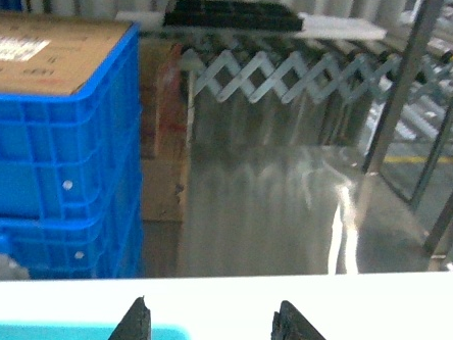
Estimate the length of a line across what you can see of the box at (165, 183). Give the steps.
Real size ≈ 21.8 cm
Edges: (165, 134), (165, 221)
Apparent size = 221 - 134 = 87 px
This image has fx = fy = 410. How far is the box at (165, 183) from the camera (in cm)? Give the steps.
Distance = focal length * real size / apparent size = 410 * 21.8 / 87 = 102.7 cm
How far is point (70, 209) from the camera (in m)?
0.500
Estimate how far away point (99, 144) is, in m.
0.506
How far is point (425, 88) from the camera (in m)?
1.405
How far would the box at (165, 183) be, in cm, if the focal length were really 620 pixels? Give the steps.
Distance = focal length * real size / apparent size = 620 * 21.8 / 87 = 155.4 cm
